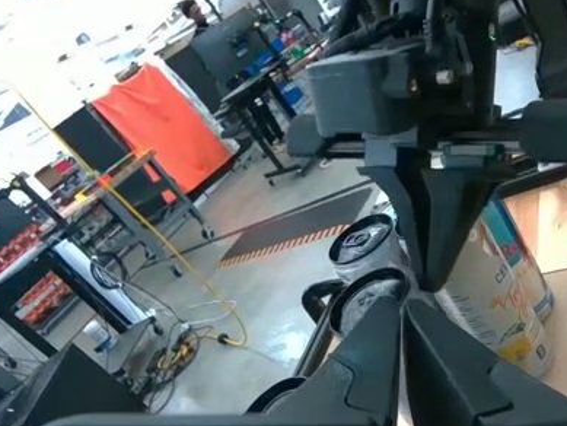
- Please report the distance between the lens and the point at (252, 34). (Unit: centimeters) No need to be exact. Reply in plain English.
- The depth of the point at (252, 34) is 412 cm.
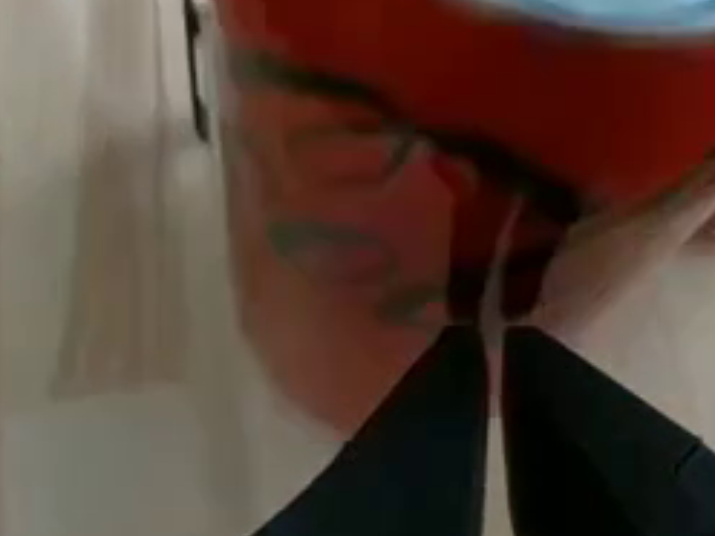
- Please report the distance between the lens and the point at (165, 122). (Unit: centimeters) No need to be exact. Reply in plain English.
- The depth of the point at (165, 122) is 25 cm.
